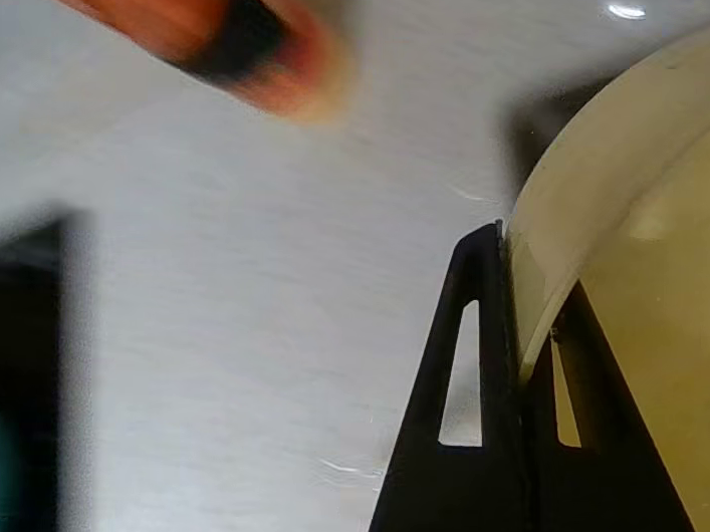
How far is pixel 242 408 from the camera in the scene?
0.346 m

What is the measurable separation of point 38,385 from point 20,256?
90 mm

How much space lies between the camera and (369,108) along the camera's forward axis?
323 mm

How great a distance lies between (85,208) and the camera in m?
0.436

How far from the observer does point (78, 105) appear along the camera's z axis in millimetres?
436

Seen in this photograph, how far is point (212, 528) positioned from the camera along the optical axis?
34.5cm

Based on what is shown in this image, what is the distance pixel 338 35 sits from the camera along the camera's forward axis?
0.336 meters

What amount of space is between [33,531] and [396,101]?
0.343m

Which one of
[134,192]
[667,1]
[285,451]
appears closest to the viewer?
[667,1]

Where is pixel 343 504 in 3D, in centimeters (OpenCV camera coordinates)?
(-0.5, 11.1, 30.2)

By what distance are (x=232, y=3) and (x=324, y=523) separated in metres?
0.231

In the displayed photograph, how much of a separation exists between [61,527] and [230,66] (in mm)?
297

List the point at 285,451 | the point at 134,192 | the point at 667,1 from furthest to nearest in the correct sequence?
1. the point at 134,192
2. the point at 285,451
3. the point at 667,1

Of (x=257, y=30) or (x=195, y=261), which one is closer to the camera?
(x=257, y=30)

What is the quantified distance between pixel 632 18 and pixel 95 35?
0.986 feet

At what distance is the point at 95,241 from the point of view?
0.428 m

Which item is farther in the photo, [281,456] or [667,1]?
[281,456]

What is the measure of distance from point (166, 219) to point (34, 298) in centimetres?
12.4

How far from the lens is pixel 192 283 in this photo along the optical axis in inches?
14.85

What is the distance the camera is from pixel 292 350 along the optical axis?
0.333m

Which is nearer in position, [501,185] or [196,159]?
[501,185]

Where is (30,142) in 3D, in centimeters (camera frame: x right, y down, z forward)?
(-21.3, -8.2, 46.2)

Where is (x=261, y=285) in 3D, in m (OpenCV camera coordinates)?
(-0.047, 0.010, 0.349)
